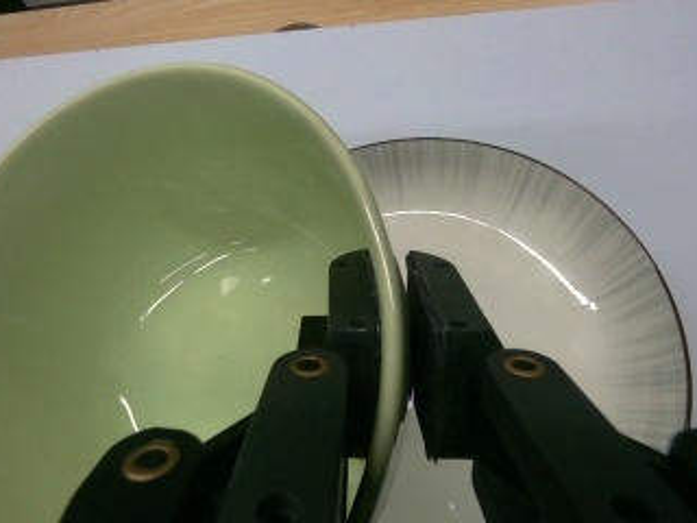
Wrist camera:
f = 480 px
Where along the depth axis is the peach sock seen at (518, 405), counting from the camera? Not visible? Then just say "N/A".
N/A

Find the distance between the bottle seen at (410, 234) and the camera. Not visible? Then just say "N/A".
N/A

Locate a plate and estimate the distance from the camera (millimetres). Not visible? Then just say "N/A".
(541, 251), 193 millimeters

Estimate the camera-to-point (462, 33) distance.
276 millimeters

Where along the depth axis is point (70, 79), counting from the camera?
345 millimeters

